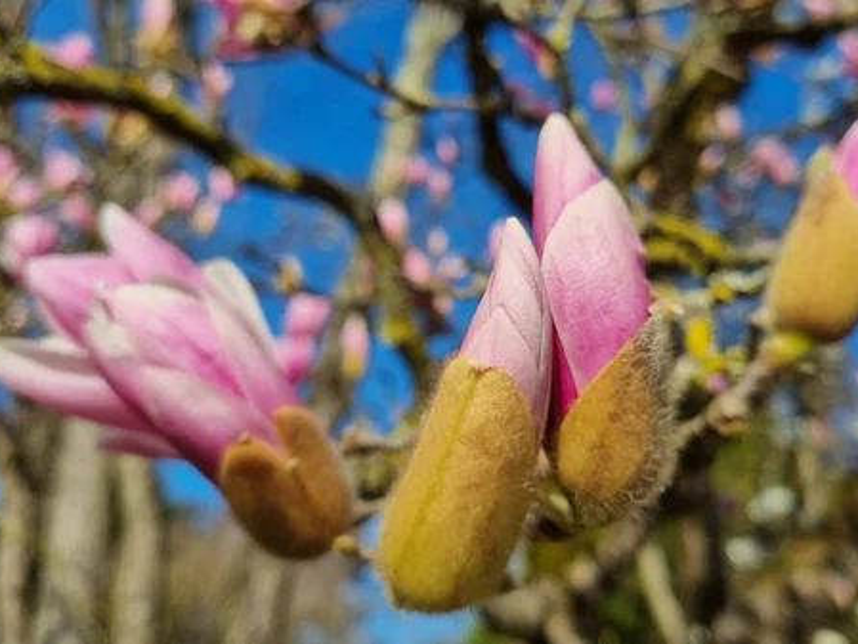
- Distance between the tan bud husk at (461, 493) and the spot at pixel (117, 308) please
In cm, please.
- 6.1 centimeters.
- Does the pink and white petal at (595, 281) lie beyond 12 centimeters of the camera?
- Yes.
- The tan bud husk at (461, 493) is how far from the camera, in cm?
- 18.9 centimeters.
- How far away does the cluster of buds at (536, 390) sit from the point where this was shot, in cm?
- 19.1 centimeters.
